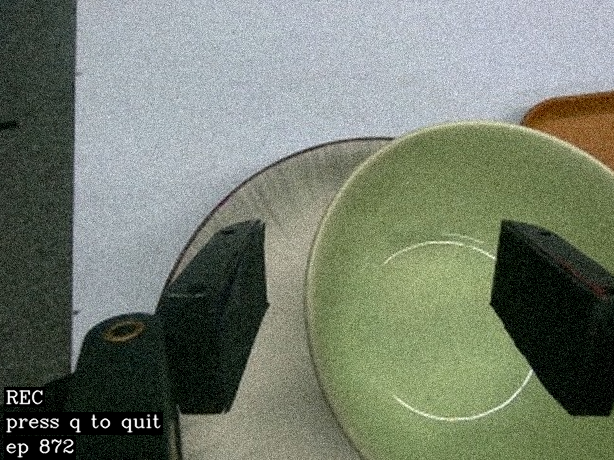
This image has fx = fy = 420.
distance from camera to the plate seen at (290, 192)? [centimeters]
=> 18.4 cm
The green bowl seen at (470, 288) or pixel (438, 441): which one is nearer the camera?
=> pixel (438, 441)
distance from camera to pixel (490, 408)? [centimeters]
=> 16.1 cm
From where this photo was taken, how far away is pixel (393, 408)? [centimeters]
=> 15.8 cm
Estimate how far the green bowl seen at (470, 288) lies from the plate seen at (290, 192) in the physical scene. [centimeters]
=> 9.1 cm
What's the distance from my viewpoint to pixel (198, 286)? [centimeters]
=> 7.5 cm
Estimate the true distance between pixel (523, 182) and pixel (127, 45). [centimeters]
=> 21.3 cm
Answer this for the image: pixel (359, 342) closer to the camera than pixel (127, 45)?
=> yep
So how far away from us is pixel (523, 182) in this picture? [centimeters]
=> 15.3 cm
